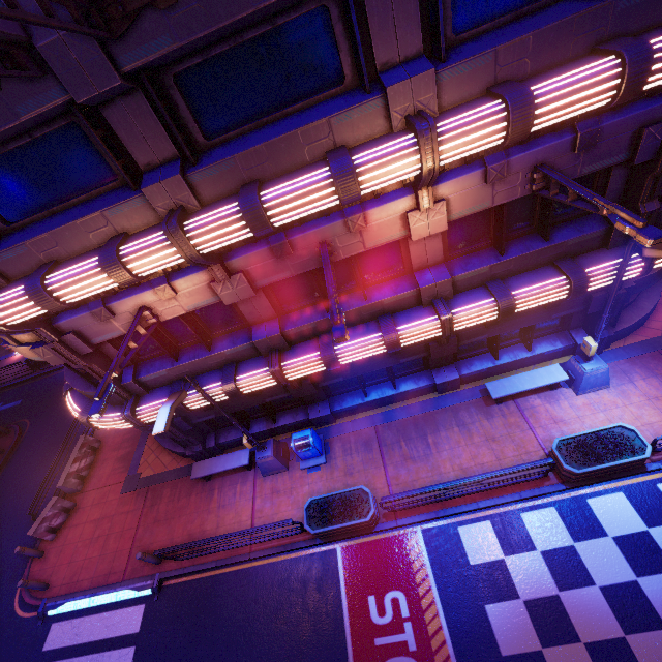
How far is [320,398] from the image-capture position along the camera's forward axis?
1300cm

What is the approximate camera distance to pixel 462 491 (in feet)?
32.8

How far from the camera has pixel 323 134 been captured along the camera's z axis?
6348 millimetres

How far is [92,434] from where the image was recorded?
17.3 meters

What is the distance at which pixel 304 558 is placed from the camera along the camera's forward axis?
10.6 metres

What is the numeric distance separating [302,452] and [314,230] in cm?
813

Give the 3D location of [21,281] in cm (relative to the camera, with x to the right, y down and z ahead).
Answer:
(-697, -111, 745)

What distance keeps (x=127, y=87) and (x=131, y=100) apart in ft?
1.07

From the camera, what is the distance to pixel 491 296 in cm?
902

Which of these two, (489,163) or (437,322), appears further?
(437,322)

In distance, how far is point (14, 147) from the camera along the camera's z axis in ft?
21.0

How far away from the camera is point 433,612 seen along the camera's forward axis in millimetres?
8773

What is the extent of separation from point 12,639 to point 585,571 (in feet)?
61.5

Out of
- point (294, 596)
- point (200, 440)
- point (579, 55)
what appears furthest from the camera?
point (200, 440)

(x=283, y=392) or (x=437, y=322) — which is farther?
(x=283, y=392)

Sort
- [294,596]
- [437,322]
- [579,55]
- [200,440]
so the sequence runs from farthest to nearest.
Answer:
[200,440]
[294,596]
[437,322]
[579,55]

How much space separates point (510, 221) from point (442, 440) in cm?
730

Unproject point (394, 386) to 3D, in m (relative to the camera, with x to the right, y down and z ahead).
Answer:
(2.40, 2.09, 12.51)

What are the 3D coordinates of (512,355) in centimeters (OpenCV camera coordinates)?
(662, 89, 1208)

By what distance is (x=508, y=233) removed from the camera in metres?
9.10

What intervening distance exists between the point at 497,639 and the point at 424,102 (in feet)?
39.8

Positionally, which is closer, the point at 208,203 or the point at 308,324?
the point at 208,203

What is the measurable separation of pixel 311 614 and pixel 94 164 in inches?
501
